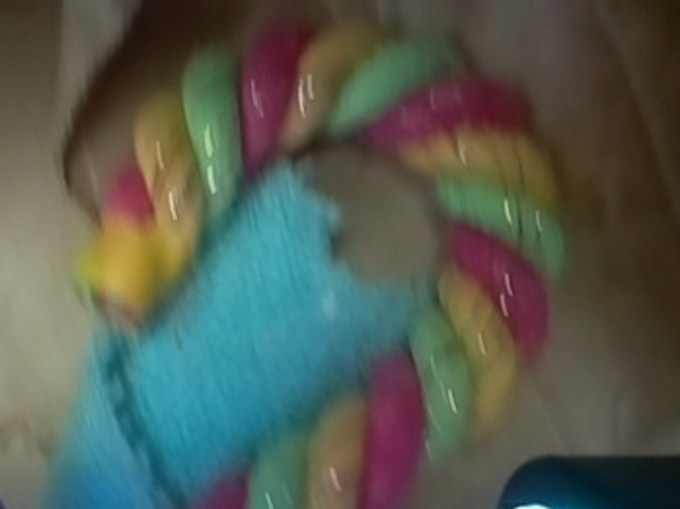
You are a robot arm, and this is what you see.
Question: Find the depth of the point at (320, 451). Measure in cm.
Answer: About 8.2 centimetres.

Question: How far does the camera sit from the point at (427, 383), in cm?
Answer: Estimated at 8.8 centimetres.

Question: Camera distance of the point at (26, 451), in cm?
Answer: About 8.3 centimetres.

Question: From the viewpoint of this shot, is the teal cloth @ (209, 355) under 20 centimetres away?
Answer: yes

Question: Of the point at (647, 437) and the point at (168, 199), which sits deeper in the scene?
Answer: That's the point at (647, 437).

Question: What's the z-distance of the point at (166, 158) from the camera, in cm?
Answer: The depth is 8.1 centimetres.

